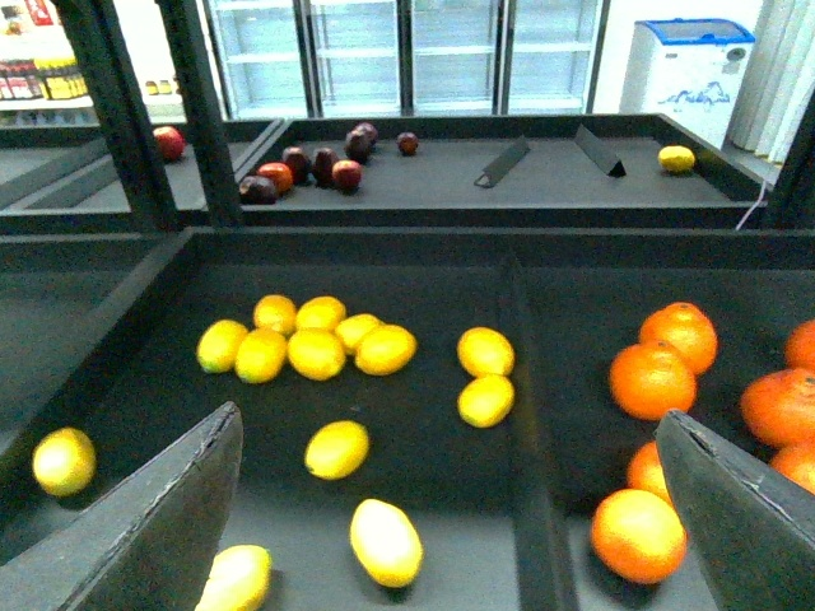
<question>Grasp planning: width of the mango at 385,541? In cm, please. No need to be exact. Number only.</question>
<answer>6</answer>
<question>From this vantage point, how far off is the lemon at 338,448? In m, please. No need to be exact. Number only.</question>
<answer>0.56</answer>
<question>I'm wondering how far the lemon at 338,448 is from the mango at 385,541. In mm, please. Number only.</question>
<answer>134</answer>
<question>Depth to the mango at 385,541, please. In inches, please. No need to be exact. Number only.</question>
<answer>18</answer>
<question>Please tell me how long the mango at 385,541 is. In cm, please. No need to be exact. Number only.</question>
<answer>8</answer>
